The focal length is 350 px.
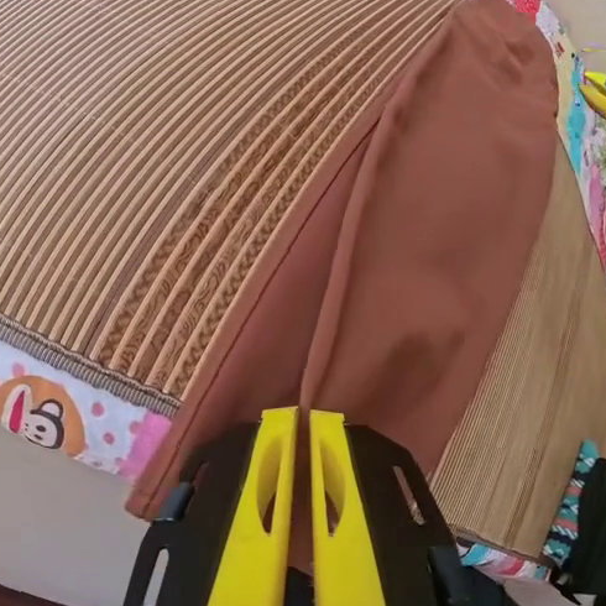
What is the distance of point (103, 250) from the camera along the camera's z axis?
0.673 feet

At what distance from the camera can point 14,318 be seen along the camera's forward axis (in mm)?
171

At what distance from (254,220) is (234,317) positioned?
0.245 feet

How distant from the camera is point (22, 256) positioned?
0.177 meters

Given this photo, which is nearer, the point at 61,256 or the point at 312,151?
the point at 61,256

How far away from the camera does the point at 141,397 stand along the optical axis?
8.29 inches

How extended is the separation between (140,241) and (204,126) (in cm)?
10.0

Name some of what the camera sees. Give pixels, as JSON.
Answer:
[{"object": "mat", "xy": [77, 125]}]

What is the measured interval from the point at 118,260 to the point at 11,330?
0.079m

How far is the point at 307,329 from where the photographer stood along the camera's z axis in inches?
10.37

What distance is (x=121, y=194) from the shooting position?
8.40 inches

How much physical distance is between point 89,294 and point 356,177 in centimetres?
22.7

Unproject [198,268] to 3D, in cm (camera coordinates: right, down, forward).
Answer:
(-7.1, -2.6, 23.9)

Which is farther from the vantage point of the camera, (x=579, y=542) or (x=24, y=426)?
(x=579, y=542)

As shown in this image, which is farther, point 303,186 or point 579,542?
point 579,542

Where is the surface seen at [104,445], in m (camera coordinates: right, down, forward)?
(-0.136, 0.088, 0.199)

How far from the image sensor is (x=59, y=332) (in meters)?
0.187

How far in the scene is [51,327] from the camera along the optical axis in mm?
184
